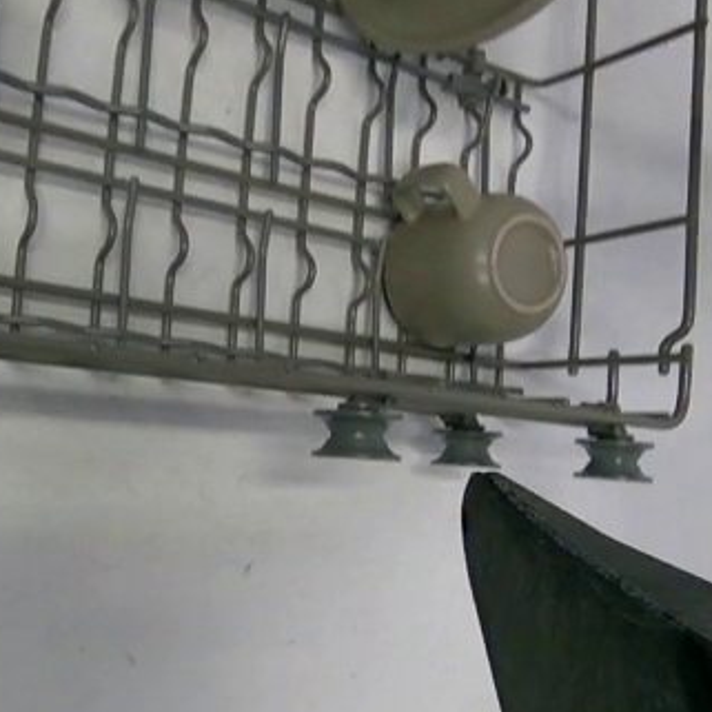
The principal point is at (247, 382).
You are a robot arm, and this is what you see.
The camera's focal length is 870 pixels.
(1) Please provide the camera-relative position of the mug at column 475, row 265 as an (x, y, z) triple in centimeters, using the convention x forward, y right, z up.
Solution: (33.9, 8.9, 4.6)
